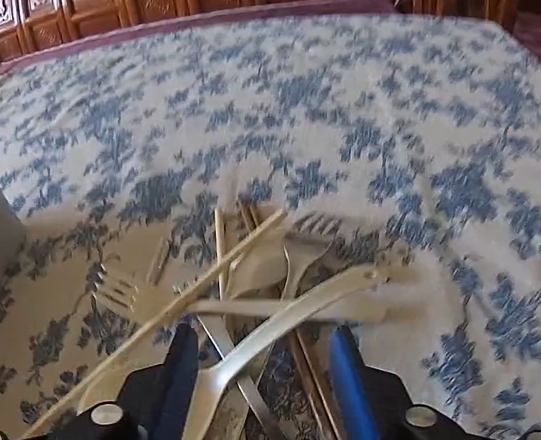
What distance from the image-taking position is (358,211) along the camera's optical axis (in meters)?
0.269

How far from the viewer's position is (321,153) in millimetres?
324

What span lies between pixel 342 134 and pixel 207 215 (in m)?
0.138

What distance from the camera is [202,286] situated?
0.710 feet

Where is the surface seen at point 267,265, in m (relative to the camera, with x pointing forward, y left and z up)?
(0.222, 0.002, -0.025)

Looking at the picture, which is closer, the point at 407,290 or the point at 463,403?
the point at 463,403

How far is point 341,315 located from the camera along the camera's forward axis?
0.698ft

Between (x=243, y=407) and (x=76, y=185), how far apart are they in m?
0.261

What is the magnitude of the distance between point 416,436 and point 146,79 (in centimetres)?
52.8

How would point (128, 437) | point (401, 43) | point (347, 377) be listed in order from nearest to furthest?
point (128, 437) → point (347, 377) → point (401, 43)

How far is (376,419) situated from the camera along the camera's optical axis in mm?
78

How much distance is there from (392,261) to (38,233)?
269 millimetres

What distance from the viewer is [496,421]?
0.505 feet

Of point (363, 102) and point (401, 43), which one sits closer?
point (363, 102)

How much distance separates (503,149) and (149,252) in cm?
29.2

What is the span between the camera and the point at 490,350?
18.2cm

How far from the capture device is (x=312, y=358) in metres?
0.194

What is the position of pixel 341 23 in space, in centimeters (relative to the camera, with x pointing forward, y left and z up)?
(58.4, -11.1, 30.8)

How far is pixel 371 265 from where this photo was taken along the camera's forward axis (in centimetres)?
23.4

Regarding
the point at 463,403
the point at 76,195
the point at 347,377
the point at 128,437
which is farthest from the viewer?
the point at 76,195

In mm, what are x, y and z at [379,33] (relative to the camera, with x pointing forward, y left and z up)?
(537, -158, 271)

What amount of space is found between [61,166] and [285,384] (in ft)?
1.031

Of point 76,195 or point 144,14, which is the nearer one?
point 76,195
